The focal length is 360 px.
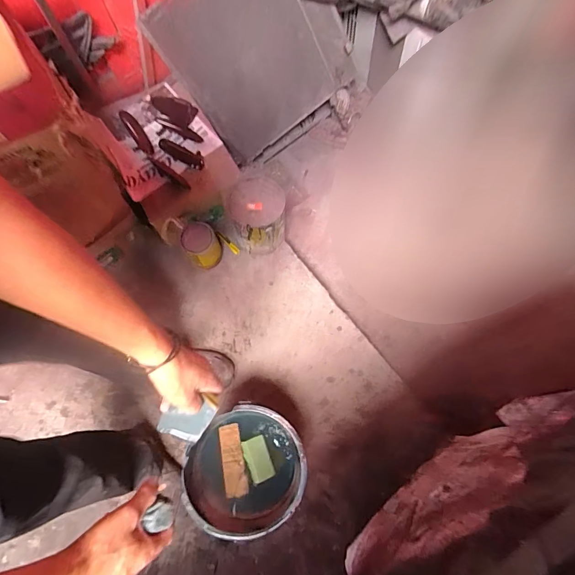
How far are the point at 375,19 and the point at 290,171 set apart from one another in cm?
50.4

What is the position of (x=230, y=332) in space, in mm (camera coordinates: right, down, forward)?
(-169, 134, 1085)

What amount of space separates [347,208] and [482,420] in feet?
2.476

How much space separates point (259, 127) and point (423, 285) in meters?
0.751

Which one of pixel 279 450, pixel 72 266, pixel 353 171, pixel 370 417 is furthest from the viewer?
pixel 353 171

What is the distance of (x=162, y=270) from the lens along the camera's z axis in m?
1.116

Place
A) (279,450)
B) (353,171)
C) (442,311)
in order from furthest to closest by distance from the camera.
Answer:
(353,171) → (442,311) → (279,450)

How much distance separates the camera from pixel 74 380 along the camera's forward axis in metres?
1.059

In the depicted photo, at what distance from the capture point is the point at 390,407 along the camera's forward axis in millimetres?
1034

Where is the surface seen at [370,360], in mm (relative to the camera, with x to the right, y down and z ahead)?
(238, 209, 1040)

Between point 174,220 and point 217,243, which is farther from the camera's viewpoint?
point 217,243

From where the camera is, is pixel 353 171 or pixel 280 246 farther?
pixel 353 171

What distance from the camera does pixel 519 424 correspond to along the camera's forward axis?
28.38 inches

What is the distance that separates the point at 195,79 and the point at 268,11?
28.7cm

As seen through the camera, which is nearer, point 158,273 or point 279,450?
point 279,450

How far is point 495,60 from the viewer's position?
0.947 metres

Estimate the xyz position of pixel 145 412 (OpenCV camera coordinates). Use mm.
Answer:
(-401, 355, 1030)

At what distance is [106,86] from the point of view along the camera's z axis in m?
1.166

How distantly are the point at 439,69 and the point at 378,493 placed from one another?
117.8 cm

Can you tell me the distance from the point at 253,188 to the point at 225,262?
10.10 inches

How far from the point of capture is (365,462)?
1002 millimetres

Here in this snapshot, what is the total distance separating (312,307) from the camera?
42.74 inches

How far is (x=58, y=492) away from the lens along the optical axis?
24.30 inches
